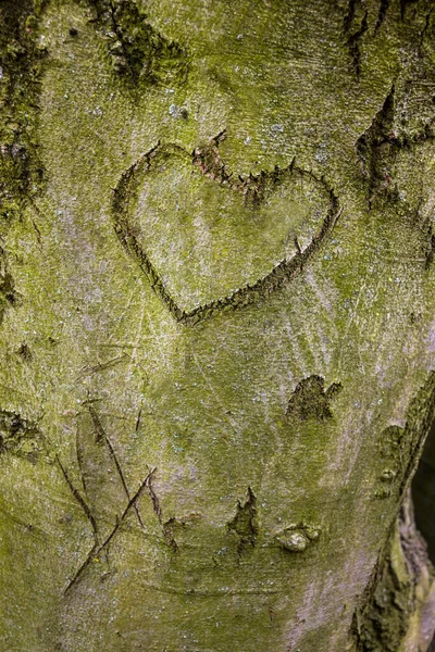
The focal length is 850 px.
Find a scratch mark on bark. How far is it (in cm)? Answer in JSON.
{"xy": [110, 537], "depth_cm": 57.5}
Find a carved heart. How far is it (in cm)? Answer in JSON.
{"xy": [218, 227], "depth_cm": 53.9}
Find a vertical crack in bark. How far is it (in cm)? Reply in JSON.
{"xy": [160, 515], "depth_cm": 56.9}
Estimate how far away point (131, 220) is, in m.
0.542
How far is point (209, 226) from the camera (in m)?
0.538
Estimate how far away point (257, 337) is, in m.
0.555
